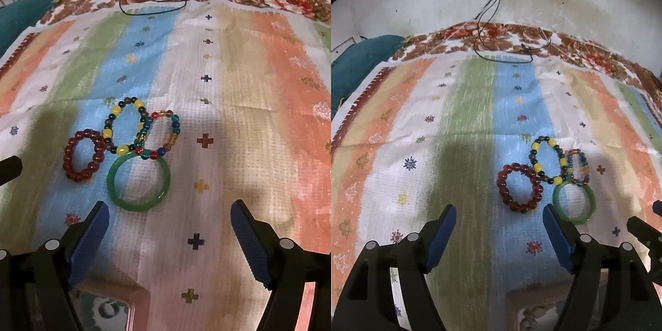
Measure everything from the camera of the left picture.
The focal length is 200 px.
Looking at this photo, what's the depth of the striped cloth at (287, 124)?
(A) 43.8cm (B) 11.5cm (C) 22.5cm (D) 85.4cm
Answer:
C
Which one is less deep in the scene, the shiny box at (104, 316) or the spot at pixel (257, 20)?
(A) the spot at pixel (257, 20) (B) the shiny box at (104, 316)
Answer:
B
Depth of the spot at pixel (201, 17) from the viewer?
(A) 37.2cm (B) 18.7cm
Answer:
A
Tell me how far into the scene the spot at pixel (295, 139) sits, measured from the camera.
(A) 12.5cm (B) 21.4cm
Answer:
B
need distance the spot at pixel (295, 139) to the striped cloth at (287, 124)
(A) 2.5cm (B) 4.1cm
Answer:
A
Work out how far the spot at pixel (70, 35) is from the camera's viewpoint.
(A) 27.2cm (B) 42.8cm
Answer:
B
